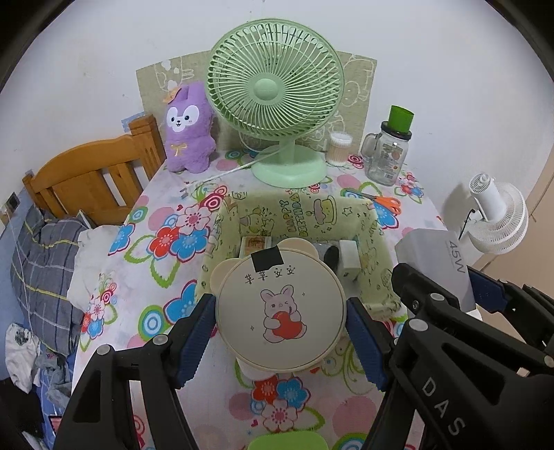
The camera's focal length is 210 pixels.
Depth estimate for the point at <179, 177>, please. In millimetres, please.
460 mm

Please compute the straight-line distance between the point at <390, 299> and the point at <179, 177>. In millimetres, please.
494 mm

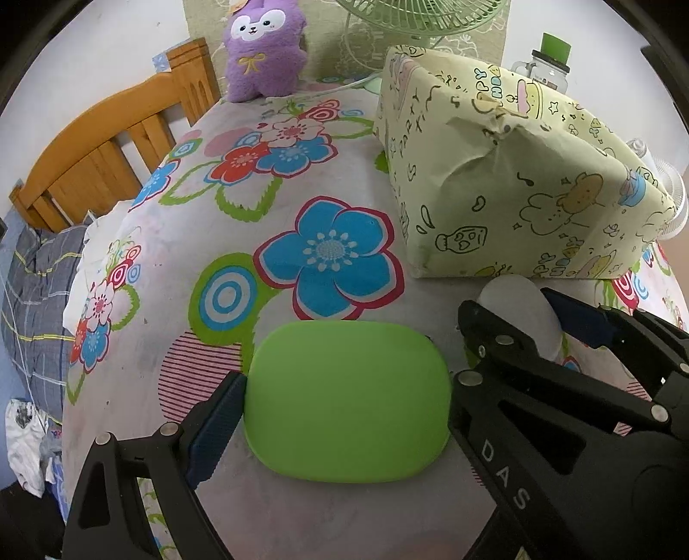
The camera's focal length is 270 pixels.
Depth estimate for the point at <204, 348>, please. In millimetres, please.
126 mm

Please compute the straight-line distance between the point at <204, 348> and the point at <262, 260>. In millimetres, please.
61 mm

